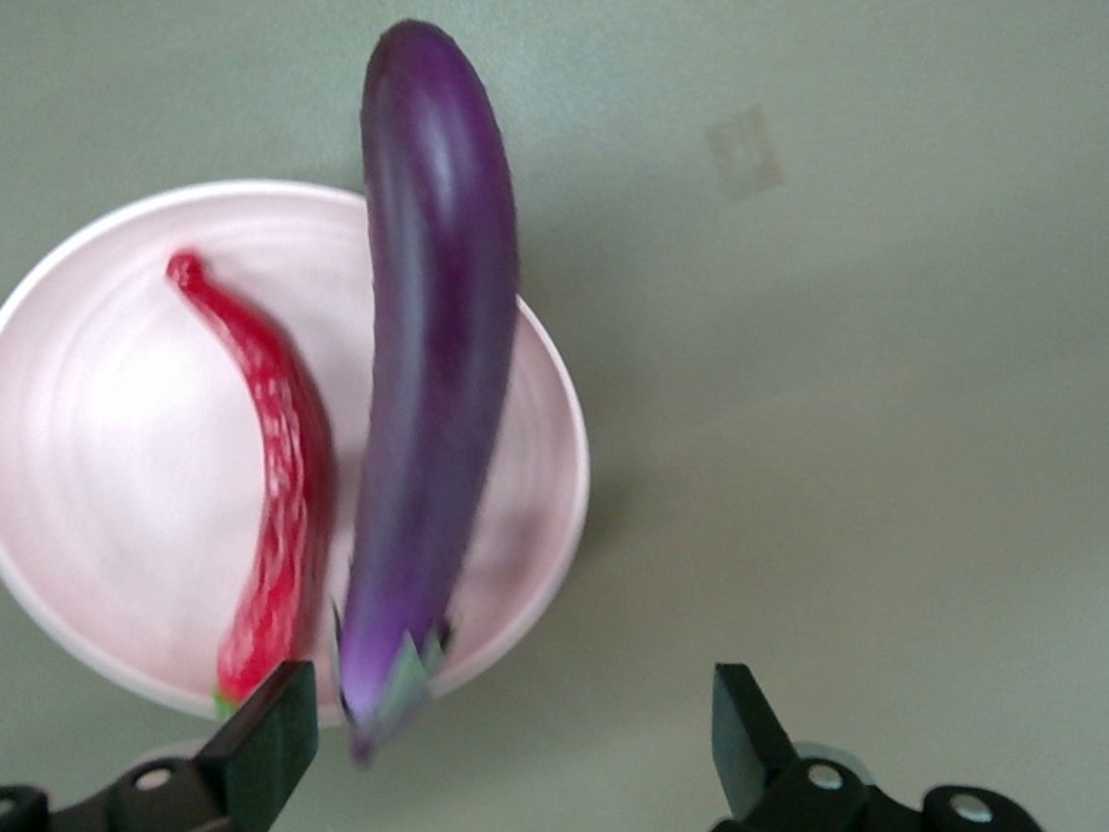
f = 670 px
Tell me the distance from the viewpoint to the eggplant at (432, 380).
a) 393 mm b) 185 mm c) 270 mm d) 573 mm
b) 185 mm
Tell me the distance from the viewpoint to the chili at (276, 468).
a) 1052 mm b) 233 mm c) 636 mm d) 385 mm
b) 233 mm
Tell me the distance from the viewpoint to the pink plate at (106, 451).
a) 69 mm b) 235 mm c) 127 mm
b) 235 mm
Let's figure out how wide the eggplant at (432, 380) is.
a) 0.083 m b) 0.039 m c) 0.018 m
b) 0.039 m
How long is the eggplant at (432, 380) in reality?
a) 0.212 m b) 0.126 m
a) 0.212 m
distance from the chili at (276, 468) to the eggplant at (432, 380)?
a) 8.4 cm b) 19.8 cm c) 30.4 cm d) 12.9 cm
a) 8.4 cm
